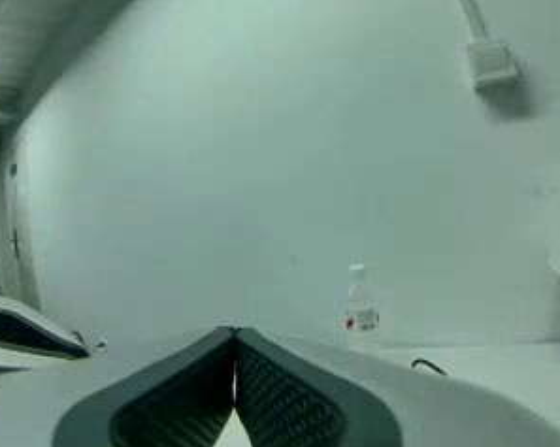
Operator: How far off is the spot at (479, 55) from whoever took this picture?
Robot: I'd estimate 45 cm.
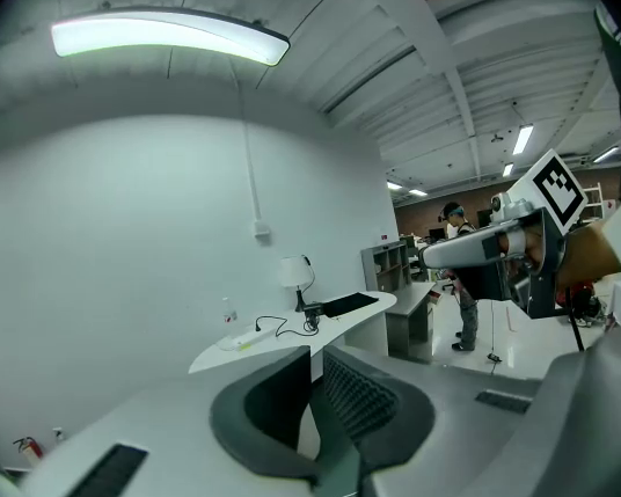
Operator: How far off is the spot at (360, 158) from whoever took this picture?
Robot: I'd estimate 198 cm.
